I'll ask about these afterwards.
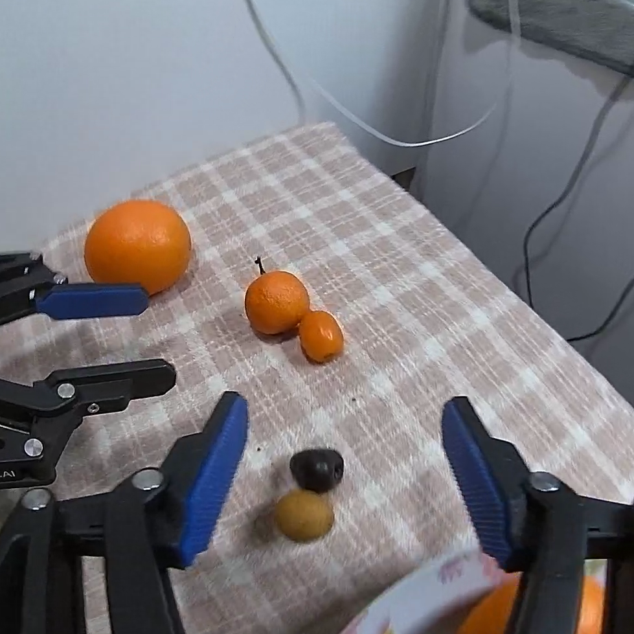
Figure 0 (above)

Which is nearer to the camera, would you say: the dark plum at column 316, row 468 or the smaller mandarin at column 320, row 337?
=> the dark plum
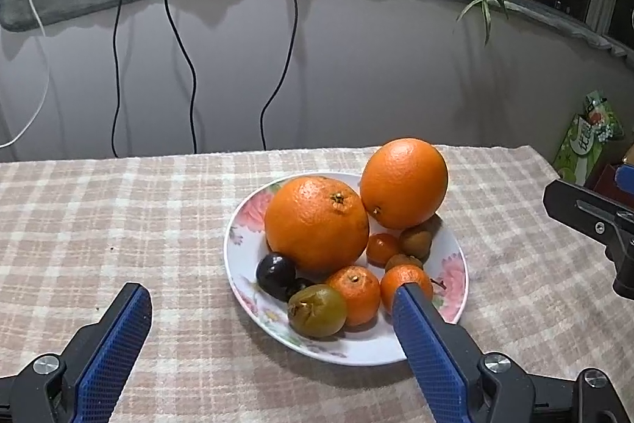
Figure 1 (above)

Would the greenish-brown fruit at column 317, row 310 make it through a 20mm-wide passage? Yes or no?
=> no
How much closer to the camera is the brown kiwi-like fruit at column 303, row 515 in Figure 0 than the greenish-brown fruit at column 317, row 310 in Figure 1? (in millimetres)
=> 45mm
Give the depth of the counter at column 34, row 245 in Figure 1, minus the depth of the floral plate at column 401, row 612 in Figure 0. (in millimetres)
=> 144mm
